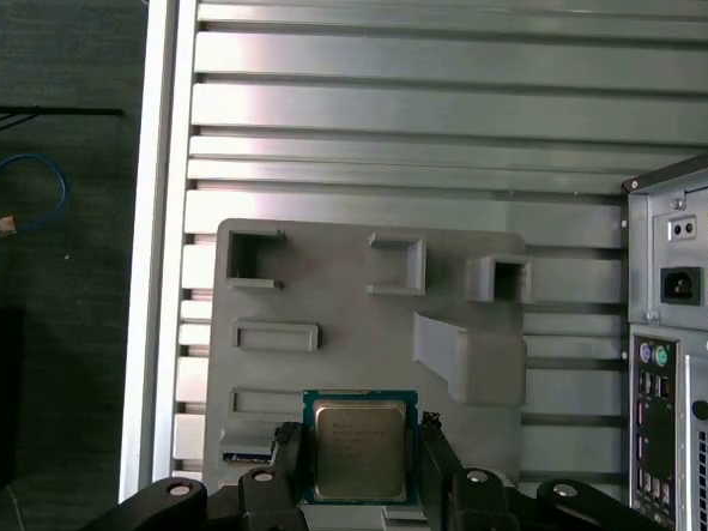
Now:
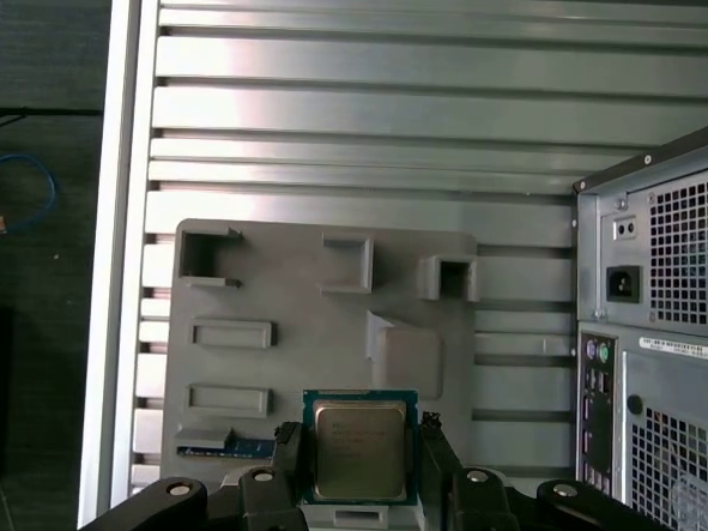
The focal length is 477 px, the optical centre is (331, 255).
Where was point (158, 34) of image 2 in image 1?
[197, 29]
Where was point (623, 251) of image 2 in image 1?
[680, 251]
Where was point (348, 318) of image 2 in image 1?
[394, 320]
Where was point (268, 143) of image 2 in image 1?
[310, 141]
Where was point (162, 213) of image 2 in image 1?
[201, 213]
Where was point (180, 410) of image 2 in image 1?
[224, 415]
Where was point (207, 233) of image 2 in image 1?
[255, 233]
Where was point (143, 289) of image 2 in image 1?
[182, 290]
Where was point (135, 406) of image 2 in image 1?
[176, 411]
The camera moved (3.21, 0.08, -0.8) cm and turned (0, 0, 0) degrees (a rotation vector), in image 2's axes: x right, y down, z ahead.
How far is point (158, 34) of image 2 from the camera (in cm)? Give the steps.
Match in image 1: (197, 29)
Lens distortion: small
Corrected for the turn = (197, 29) rotated by (0, 0, 0) degrees = (197, 29)
Shift in x = 197 - 158 = 39 px
Pixels from centre = 197 - 331 = -134 px
Depth = (focal length × move right - pixels from centre × move ahead) / shift = (477 × 3.21 - (-134) × (-0.8)) / 39 = (1531.17 - 107.2) / 39 = 1423.97 / 39 = 36.5 cm
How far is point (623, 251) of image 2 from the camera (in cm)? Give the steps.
Match in image 1: (680, 251)
Lens distortion: small
Corrected for the turn = (680, 251) rotated by (0, 0, 0) degrees = (680, 251)
Shift in x = 680 - 623 = 57 px
Pixels from centre = 680 - 331 = 349 px
Depth = (focal length × move right - pixels from centre × move ahead) / shift = (477 × 3.21 - 349 × (-0.8)) / 57 = (1531.17 - (-279.2)) / 57 = 1810.37 / 57 = 31.8 cm
